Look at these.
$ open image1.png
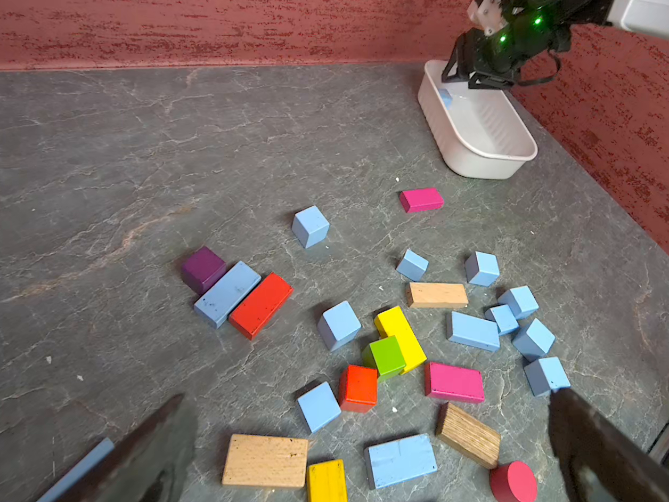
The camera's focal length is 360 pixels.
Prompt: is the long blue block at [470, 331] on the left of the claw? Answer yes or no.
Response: No

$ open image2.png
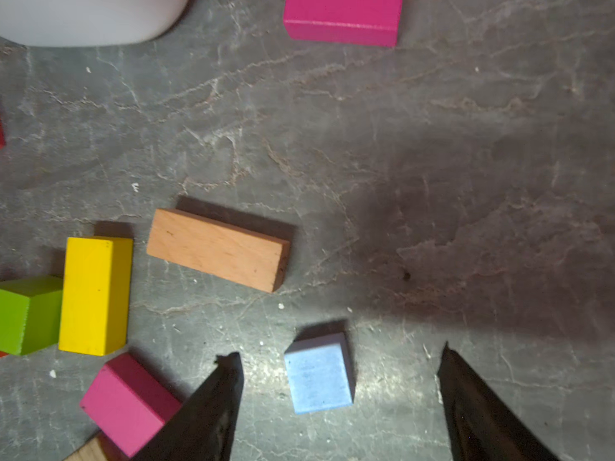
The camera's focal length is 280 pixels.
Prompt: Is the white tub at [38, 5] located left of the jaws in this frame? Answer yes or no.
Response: Yes

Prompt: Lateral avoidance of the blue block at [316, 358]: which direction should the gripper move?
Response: Right

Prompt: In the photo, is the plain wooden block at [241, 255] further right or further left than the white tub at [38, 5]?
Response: Right

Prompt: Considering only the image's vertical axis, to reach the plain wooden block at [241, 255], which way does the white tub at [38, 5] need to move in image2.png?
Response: Down

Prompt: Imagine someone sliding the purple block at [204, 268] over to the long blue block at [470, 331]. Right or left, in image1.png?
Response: Right

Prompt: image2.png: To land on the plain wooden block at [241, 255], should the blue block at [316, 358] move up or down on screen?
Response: Up

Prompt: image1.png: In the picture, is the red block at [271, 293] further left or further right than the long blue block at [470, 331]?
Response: Left

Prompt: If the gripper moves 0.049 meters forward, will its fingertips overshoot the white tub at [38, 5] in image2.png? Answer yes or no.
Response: No

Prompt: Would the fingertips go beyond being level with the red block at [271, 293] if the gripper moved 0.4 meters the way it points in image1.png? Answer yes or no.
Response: Yes

